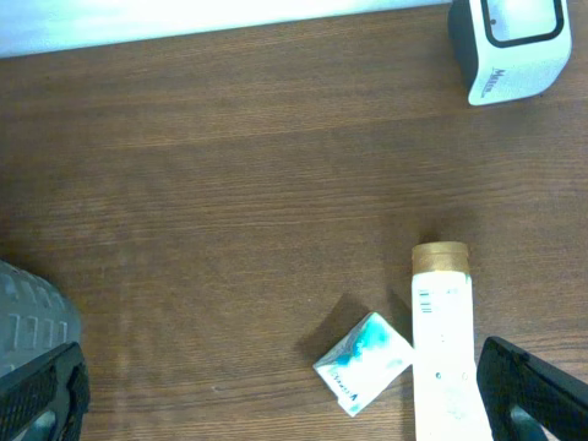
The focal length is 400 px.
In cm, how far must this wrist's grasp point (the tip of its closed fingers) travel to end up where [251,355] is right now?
29.4

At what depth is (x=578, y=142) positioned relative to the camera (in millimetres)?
420

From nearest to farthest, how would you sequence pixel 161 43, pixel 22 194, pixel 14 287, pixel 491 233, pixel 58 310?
pixel 14 287 < pixel 58 310 < pixel 491 233 < pixel 22 194 < pixel 161 43

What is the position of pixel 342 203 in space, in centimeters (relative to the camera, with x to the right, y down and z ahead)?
(5.0, -1.7, 41.2)

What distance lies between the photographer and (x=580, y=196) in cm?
40.2

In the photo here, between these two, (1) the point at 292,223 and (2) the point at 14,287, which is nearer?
(2) the point at 14,287

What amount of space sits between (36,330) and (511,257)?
42.0cm

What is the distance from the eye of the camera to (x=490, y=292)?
37.9 cm

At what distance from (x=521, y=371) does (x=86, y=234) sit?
0.429m

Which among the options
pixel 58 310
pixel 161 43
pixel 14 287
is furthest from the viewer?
pixel 161 43

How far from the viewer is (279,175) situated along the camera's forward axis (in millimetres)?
424

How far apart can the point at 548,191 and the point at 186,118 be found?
392 millimetres

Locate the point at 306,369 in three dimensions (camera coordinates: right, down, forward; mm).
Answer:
(12, 137, 366)

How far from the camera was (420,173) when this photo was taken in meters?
0.418

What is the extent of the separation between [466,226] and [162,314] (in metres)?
0.313

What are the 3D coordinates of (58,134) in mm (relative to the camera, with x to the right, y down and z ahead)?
(-274, -100, 453)

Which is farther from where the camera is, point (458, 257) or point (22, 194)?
point (22, 194)

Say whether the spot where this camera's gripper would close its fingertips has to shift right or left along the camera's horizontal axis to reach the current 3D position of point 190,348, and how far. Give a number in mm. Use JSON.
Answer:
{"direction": "left", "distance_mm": 96}

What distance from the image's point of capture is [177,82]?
0.465m

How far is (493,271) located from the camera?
385 millimetres

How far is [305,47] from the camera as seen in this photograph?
470 mm

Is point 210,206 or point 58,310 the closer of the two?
point 58,310

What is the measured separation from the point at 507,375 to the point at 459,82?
43.3cm

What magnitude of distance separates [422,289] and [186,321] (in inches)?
8.75

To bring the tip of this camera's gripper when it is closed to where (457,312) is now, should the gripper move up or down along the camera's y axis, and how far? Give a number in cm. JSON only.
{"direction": "down", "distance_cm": 4.4}

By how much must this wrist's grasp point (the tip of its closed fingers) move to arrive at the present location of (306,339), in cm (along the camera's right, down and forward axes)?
(1.5, 7.8, 27.9)

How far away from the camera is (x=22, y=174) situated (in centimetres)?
44.0
